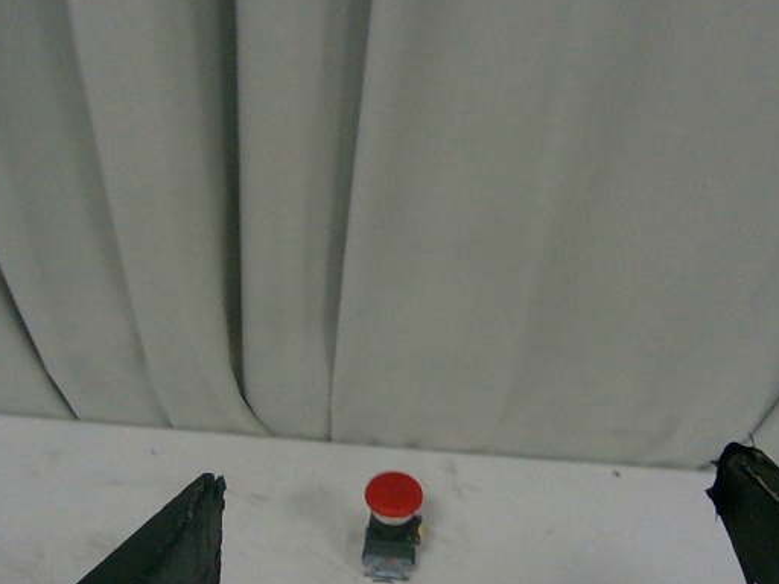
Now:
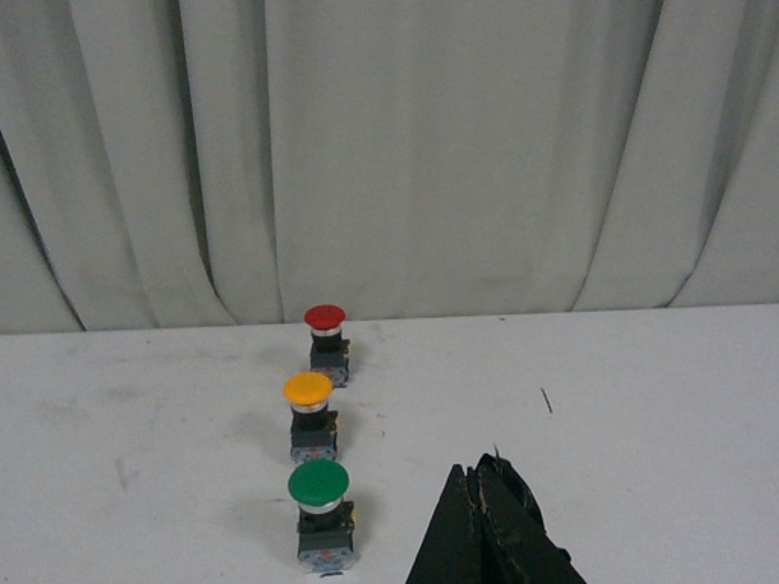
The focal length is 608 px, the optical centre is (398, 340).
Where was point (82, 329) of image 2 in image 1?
[74, 418]
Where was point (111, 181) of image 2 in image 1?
[118, 261]
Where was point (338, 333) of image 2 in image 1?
[407, 522]
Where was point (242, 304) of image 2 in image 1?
[279, 417]
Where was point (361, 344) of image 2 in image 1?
[430, 498]
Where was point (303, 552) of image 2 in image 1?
out of view
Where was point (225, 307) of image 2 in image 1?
[257, 418]
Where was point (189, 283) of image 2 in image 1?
[213, 389]
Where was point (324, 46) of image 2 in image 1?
[448, 118]
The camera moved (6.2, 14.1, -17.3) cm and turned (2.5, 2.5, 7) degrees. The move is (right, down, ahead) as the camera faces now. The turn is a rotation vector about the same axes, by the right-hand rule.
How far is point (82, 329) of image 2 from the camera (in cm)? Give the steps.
In image 1: (74, 418)
Lens distortion: small
With the camera's turn undone = (74, 418) rotated by (-2.5, -2.5, -7) degrees = (50, 489)
Shift in y = 489 − 329 = 160 px
Pixels from centre = 489 − 340 = 149 px
Depth = (focal length × move down − pixels from centre × move ahead) ÷ shift = (608 × 14.1 − 149 × (-17.3)) ÷ 160 = (8572.8 − (-2577.7)) ÷ 160 = 11150.5 ÷ 160 = 69.7 cm
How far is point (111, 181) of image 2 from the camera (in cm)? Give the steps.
In image 1: (118, 261)
Lens distortion: small
With the camera's turn undone = (118, 261) rotated by (-2.5, -2.5, -7) degrees = (80, 323)
Shift in y = 323 − 181 = 142 px
Pixels from centre = 323 − 340 = -17 px
Depth = (focal length × move down − pixels from centre × move ahead) ÷ shift = (608 × 14.1 − (-17) × (-17.3)) ÷ 142 = (8572.8 − 294.1) ÷ 142 = 8278.7 ÷ 142 = 58.3 cm
